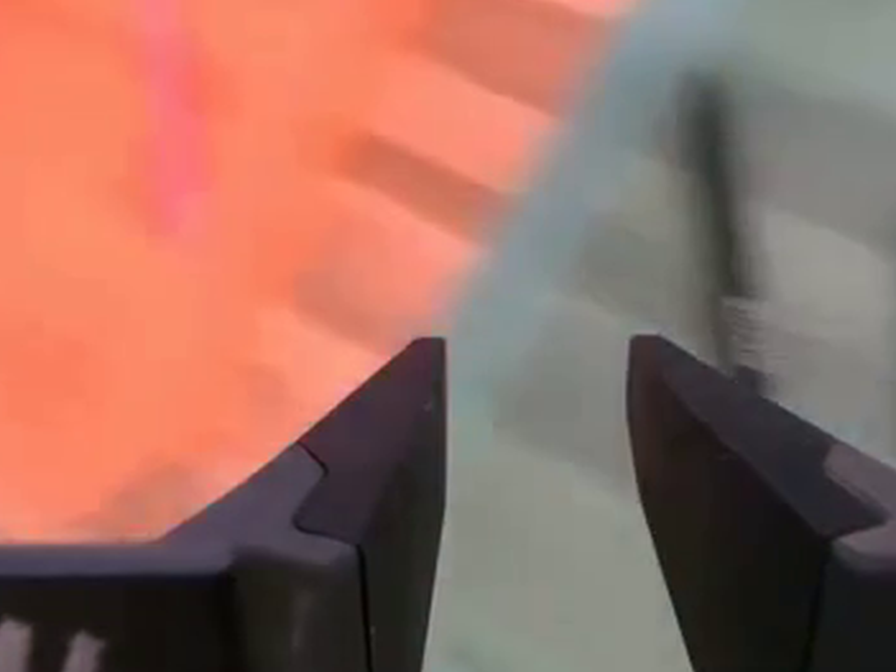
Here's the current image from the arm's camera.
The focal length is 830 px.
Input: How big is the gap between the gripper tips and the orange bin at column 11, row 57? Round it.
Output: 27 cm
